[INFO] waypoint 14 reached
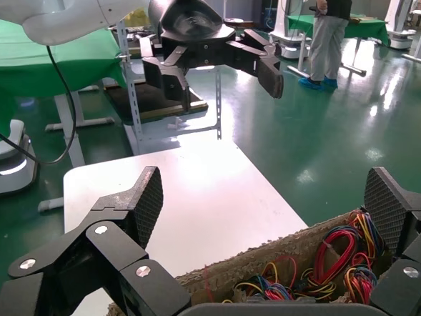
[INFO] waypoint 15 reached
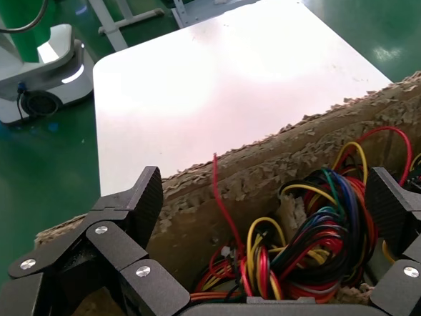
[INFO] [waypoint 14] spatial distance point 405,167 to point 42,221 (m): 2.33
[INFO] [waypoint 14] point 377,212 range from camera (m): 0.13
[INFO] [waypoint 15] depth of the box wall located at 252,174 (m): 0.20
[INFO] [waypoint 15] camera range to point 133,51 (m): 0.88
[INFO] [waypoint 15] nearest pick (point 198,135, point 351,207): point 351,207
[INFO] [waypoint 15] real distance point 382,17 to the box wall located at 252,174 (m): 1.94
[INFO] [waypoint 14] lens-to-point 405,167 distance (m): 2.05
